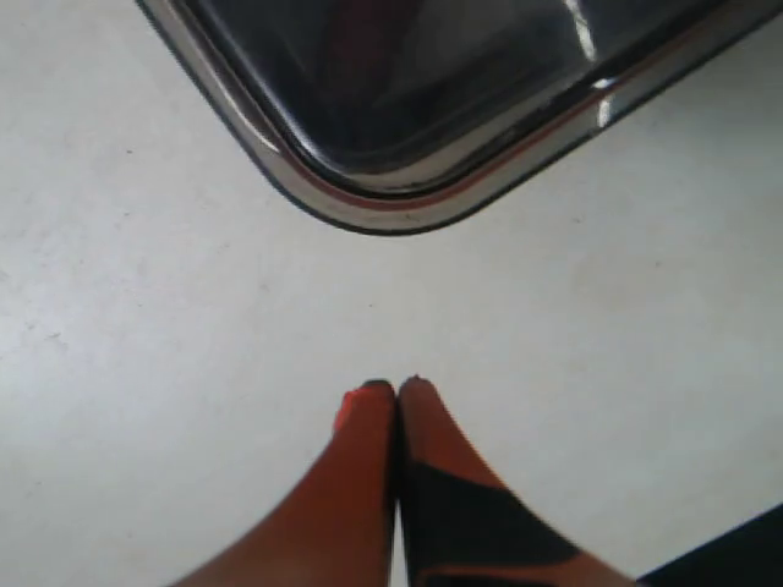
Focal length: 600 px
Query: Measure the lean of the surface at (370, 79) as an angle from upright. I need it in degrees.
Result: 90°
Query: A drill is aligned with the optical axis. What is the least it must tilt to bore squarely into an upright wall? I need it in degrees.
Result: 73°
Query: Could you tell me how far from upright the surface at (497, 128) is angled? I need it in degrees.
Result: 46°
